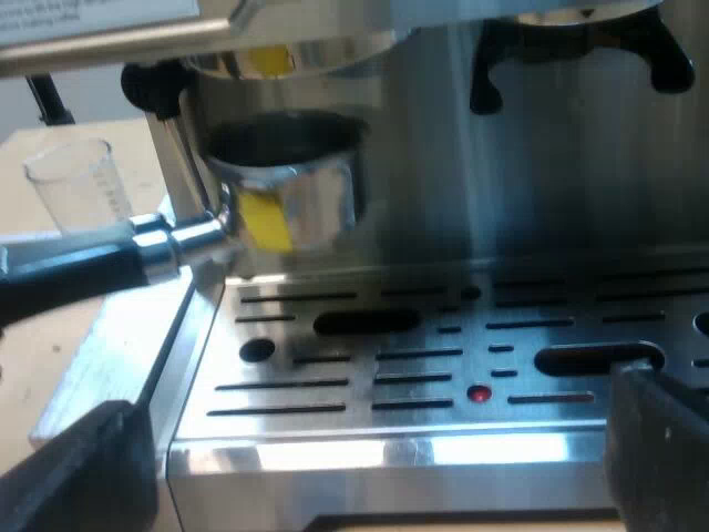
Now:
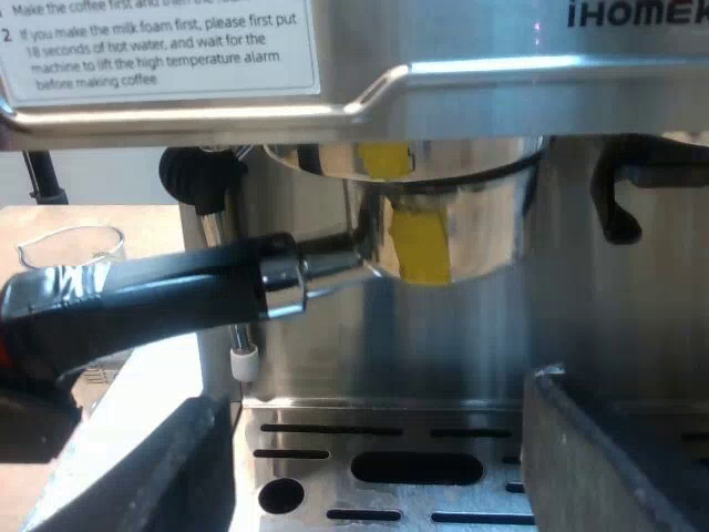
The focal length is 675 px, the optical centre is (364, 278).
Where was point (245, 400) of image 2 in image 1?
[228, 280]
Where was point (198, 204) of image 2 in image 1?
[159, 111]
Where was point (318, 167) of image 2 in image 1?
[225, 73]
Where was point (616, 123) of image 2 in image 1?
[427, 20]
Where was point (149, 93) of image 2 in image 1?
[76, 27]
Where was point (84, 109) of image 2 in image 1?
[31, 43]
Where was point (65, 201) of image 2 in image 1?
[72, 120]
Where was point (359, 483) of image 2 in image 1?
[318, 337]
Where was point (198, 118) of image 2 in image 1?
[115, 42]
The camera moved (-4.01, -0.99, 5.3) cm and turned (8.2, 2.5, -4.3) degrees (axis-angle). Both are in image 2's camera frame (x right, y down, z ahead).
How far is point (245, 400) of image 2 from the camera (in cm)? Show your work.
Same point in image 1: (228, 280)
Lens distortion: small
Corrected for the turn = (228, 280) rotated by (-8.2, -2.5, 4.3) degrees = (192, 366)
Disparity in x = 192 − 245 = -53 px
Pixels from centre = 192 − 364 = -172 px
Depth = (focal length × move right − pixels from centre × move ahead) ÷ disparity = (675 × (-4.01) − (-172) × 5.3) ÷ (-53) = (-2706.75 − (-911.6)) ÷ (-53) = -1795.15 ÷ (-53) = 33.9 cm
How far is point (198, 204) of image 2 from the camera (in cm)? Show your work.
Same point in image 1: (159, 111)
Lens distortion: small
Corrected for the turn = (159, 111) rotated by (-8.2, -2.5, 4.3) degrees = (142, 193)
Disparity in x = 142 − 198 = -56 px
Pixels from centre = 142 − 364 = -222 px
Depth = (focal length × move right − pixels from centre × move ahead) ÷ disparity = (675 × (-4.01) − (-222) × 5.3) ÷ (-56) = (-2706.75 − (-1176.6)) ÷ (-56) = -1530.15 ÷ (-56) = 27.3 cm
